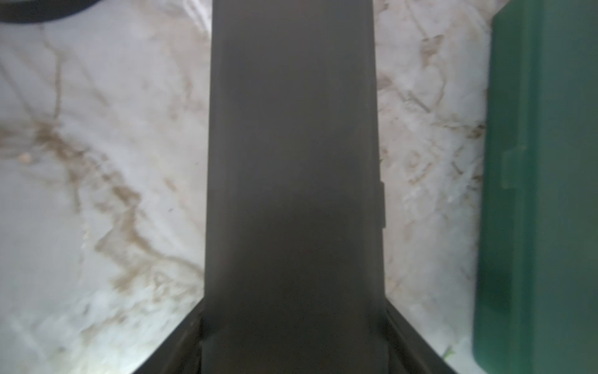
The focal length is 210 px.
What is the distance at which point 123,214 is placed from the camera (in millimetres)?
101

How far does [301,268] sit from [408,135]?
91mm

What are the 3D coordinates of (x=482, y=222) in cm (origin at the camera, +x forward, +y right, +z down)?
(11.6, 10.4, 1.9)

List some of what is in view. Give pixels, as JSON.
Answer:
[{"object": "green case", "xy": [543, 194]}, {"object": "dark grey pencil case", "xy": [291, 146]}]

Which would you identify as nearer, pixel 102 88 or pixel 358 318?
pixel 358 318

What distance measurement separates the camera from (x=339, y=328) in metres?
0.082

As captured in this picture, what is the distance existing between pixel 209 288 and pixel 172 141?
7.0 centimetres

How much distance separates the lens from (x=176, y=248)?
102 mm

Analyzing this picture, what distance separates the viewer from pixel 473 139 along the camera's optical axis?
122mm

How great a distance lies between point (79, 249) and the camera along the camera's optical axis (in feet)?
0.323

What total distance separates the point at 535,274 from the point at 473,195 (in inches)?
1.65

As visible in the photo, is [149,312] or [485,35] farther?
[485,35]

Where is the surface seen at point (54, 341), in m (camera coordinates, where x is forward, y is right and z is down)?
(0.095, -0.109, 0.066)

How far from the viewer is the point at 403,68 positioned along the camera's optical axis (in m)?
0.121

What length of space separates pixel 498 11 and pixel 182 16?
184mm

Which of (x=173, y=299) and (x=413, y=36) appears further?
(x=413, y=36)

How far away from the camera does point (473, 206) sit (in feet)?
0.389

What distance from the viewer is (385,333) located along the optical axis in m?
0.081
